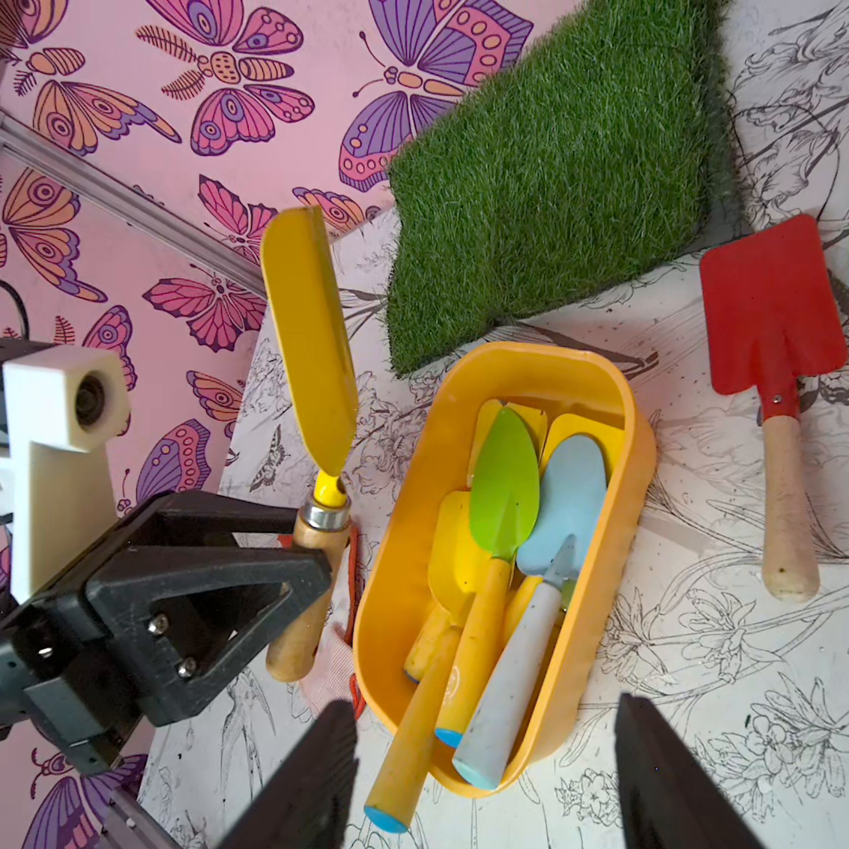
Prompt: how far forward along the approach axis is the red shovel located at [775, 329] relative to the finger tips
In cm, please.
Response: The red shovel located at [775, 329] is 22.4 centimetres ahead.

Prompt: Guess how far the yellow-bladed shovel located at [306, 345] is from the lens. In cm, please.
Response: Somewhere near 17.7 centimetres.

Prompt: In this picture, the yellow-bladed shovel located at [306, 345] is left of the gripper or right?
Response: Confirmed: left.

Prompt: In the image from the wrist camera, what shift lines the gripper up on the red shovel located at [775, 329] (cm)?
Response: 16.4 centimetres to the right and 1.2 centimetres up to line up with the red shovel located at [775, 329].

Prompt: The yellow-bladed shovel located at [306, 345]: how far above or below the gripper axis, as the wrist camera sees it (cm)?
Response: You need 3.7 centimetres up.

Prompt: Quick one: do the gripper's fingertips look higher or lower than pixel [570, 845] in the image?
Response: The gripper's fingertips are higher in the image.

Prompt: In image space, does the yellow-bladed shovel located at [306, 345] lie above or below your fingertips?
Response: In the image, the yellow-bladed shovel located at [306, 345] is above the fingertips.

